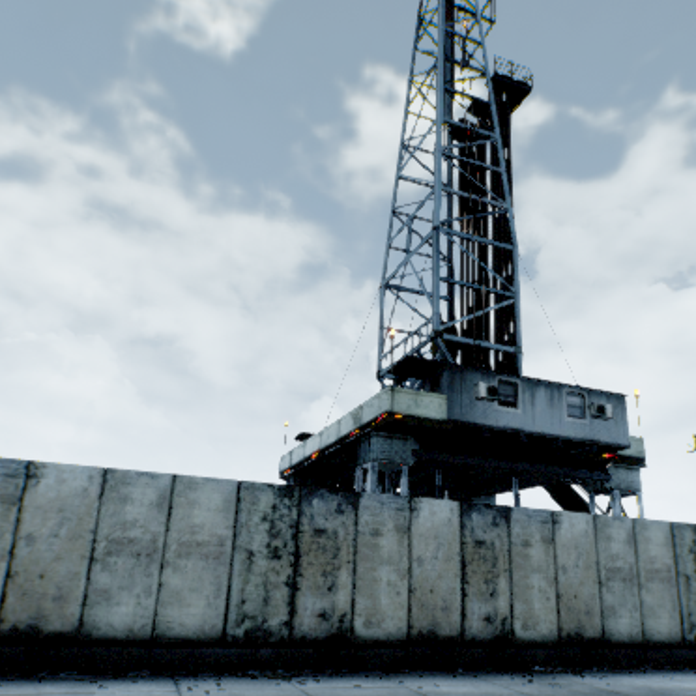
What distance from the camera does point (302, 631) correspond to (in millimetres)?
10987

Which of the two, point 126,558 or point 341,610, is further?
point 341,610

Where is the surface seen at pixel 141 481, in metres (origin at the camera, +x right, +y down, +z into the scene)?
(-3.78, 2.52, 10.94)

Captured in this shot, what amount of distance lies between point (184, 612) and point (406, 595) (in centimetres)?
439

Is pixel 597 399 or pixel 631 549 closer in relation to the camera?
pixel 631 549

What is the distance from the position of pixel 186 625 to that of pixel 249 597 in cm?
120

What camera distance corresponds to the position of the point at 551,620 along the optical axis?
42.0 feet

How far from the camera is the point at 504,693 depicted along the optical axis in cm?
959

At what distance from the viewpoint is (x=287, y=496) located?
11.7 m

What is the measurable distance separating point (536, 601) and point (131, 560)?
8556mm

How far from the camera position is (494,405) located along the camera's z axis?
18.4 meters

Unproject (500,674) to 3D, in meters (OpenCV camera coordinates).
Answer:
(3.09, 6.62, 11.52)

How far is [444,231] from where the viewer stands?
24952 mm

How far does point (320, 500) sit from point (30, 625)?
5400 mm

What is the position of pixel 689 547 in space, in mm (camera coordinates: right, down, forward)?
(8747, 5158, 14751)

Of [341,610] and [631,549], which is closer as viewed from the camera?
[341,610]

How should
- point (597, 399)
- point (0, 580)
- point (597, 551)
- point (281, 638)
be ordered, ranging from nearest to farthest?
point (0, 580)
point (281, 638)
point (597, 551)
point (597, 399)

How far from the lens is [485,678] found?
36.1 ft

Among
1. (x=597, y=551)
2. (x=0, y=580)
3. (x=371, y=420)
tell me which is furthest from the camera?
(x=371, y=420)

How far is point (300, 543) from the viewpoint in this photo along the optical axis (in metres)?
11.5

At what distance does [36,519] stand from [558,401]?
15279 millimetres

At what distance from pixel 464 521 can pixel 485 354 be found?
16.3m

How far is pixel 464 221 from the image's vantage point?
31.2 metres
